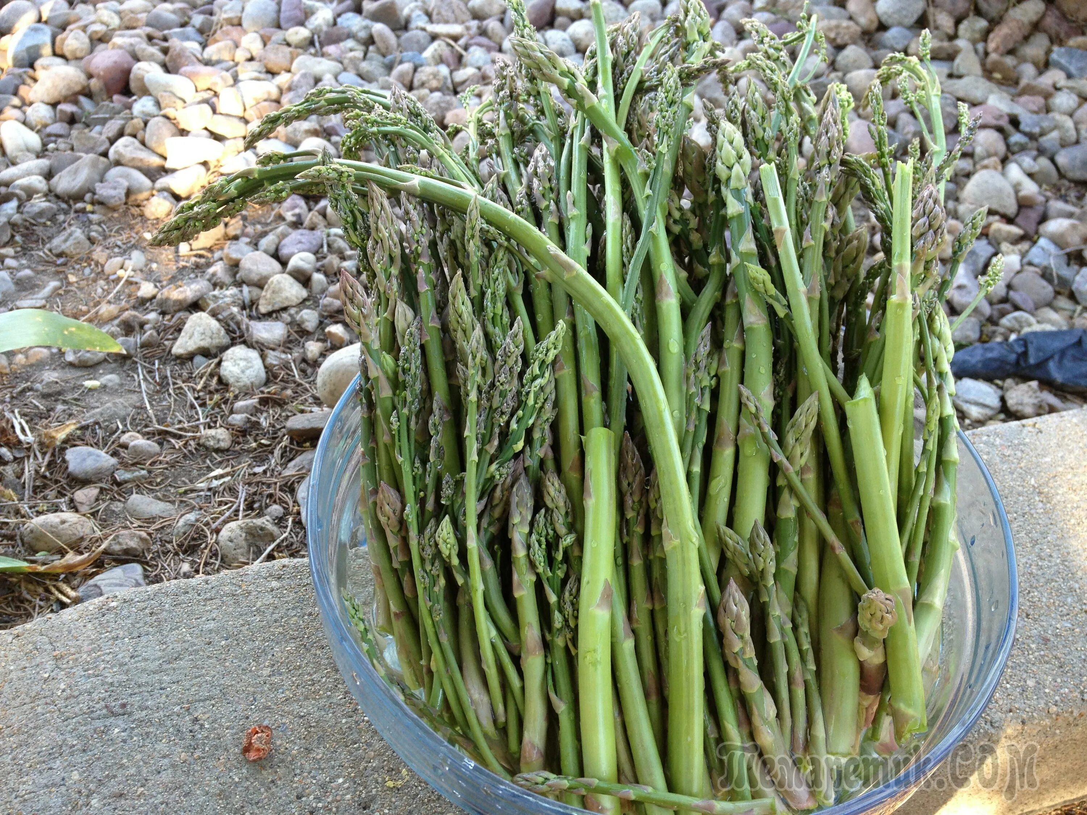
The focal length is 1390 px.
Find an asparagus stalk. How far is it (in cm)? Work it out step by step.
Pixel: (899, 331)
Opposite edges: (892, 494), (906, 165)
Apparent size = √((906 − 892)² + (494 − 165)²) = 329 px
Actual size ≈ 13.0 cm
Distance = focal length × actual size ÷ apparent size = 1390 × 13.0 ÷ 329 = 54.9 cm
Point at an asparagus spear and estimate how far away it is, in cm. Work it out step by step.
Pixel: (888, 563)
Opposite edges: (862, 374), (914, 732)
Apparent size = √((914 − 862)² + (732 − 374)²) = 362 px
Actual size ≈ 13.9 cm
Distance = focal length × actual size ÷ apparent size = 1390 × 13.9 ÷ 362 = 53.4 cm
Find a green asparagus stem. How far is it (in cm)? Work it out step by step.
Pixel: (814, 363)
Opposite edges: (765, 164), (866, 581)
Apparent size = √((866 − 765)² + (581 − 164)²) = 429 px
Actual size ≈ 17.1 cm
Distance = focal length × actual size ÷ apparent size = 1390 × 17.1 ÷ 429 = 55.4 cm
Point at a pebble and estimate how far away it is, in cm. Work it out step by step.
Pixel: (57, 533)
Opposite edges: (19, 538), (96, 526)
Apparent size = √((96 − 19)² + (538 − 526)²) = 78 px
Actual size ≈ 4.3 cm
Distance = focal length × actual size ÷ apparent size = 1390 × 4.3 ÷ 78 = 76.6 cm
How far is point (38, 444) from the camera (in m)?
0.84
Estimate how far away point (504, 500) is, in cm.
54.4
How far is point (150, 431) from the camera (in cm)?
86.1
